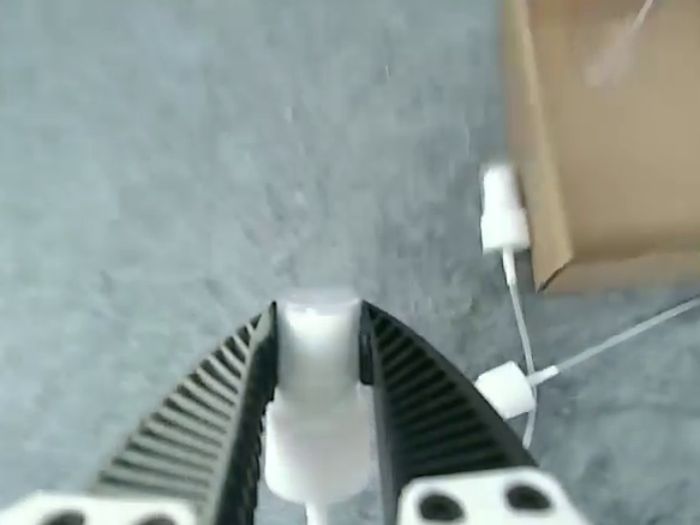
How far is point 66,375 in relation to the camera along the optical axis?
0.282 metres

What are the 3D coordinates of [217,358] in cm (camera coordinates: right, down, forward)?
(-2.7, 2.0, 11.2)

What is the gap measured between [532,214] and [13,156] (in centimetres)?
30.1

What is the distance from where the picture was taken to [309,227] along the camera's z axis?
0.286 metres

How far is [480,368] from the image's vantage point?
0.830 ft

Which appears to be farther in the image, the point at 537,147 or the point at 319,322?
the point at 537,147

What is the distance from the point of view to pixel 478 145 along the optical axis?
0.939ft

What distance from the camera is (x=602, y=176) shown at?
27.2cm

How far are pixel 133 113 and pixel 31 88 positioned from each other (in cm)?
7.6

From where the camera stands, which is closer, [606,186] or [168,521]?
[168,521]

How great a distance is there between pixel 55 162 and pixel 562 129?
28.8cm

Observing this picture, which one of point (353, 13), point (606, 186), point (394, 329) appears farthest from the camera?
point (353, 13)

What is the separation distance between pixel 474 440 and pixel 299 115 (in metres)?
0.250

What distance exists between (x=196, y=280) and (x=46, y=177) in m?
0.119

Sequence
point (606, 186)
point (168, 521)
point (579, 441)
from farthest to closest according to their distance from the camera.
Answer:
point (606, 186), point (579, 441), point (168, 521)

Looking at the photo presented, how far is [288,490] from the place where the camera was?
133 mm

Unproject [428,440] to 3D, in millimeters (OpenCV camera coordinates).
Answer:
(13, 30, 91)

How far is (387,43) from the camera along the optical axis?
0.313 metres

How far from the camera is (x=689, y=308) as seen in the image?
0.815ft

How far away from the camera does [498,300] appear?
261mm

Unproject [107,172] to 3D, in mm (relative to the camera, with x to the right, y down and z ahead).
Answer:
(-141, -52, 315)

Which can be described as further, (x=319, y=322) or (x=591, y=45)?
(x=591, y=45)

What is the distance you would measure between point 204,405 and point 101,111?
287mm
